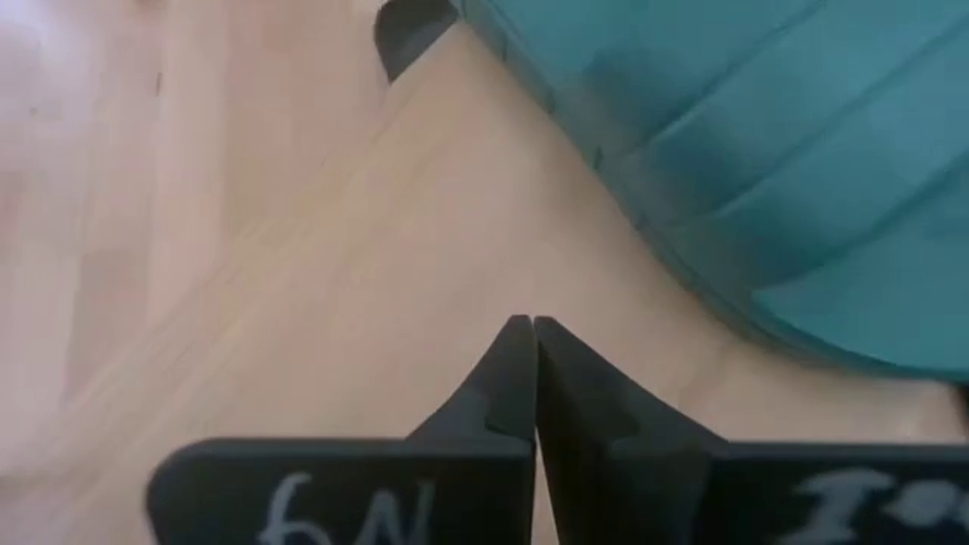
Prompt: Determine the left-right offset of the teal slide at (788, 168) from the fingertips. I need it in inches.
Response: Around 2in right.

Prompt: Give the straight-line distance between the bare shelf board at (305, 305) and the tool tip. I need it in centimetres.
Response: Approximately 8cm.

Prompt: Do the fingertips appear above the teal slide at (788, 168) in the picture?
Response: No.

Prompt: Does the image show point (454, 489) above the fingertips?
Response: No.

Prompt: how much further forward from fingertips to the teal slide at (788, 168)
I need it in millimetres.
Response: 13mm along the approach axis.

